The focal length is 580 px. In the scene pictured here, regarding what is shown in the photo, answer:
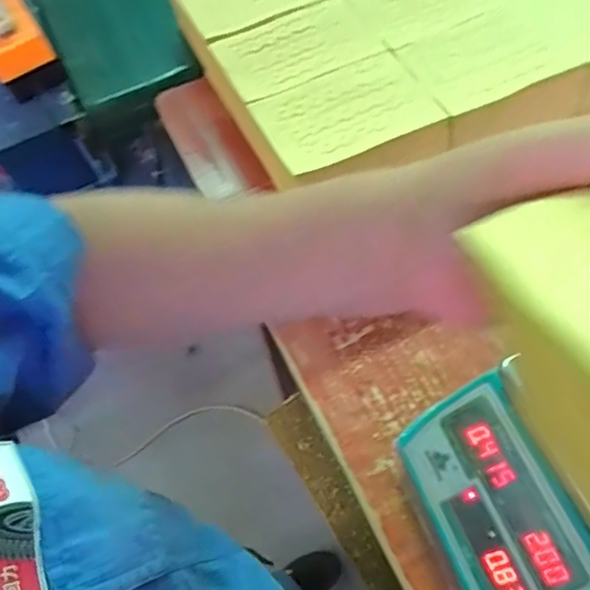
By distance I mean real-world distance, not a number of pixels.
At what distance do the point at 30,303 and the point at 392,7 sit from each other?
55.7 centimetres

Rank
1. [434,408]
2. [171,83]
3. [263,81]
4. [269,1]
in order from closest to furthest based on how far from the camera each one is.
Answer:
1. [434,408]
2. [263,81]
3. [269,1]
4. [171,83]

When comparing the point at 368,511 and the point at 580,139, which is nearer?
the point at 580,139

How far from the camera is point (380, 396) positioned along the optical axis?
1.731ft

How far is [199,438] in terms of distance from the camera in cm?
134.6

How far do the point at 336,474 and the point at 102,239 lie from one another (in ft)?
2.650

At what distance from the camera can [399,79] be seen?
601 mm

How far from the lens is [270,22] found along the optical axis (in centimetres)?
67.6

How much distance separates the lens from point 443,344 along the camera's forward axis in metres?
0.550

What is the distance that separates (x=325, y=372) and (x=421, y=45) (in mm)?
357

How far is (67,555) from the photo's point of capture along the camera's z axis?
226 mm

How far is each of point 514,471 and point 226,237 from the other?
0.281m

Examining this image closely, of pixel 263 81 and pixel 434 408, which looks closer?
pixel 434 408

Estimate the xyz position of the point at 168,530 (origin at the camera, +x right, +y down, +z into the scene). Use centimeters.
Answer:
(-6.2, 11.6, 27.6)

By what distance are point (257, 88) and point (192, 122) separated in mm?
205

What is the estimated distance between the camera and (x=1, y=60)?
754 millimetres

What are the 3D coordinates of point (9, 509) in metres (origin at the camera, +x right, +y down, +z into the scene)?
(-0.107, 0.081, 0.216)

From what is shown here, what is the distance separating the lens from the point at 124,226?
1.003 ft

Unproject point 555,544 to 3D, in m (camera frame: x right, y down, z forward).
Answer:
(0.181, 0.174, 0.373)

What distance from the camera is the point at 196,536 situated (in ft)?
0.963

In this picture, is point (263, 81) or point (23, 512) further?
point (263, 81)

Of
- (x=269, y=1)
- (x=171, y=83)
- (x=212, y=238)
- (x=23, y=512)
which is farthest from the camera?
(x=171, y=83)

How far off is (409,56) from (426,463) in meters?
0.423
